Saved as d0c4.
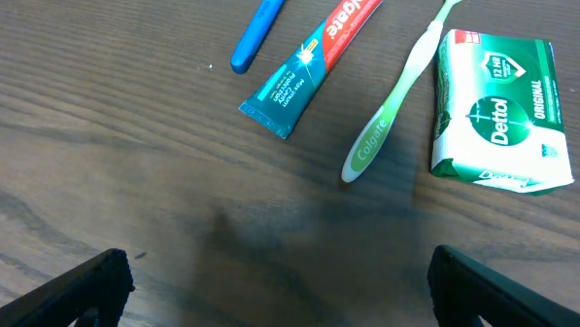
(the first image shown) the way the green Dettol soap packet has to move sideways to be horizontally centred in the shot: left.
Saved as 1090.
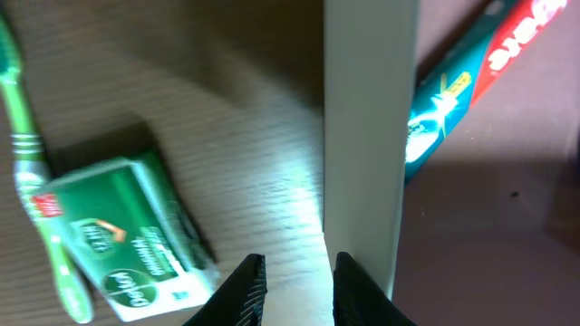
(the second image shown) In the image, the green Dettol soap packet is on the left.
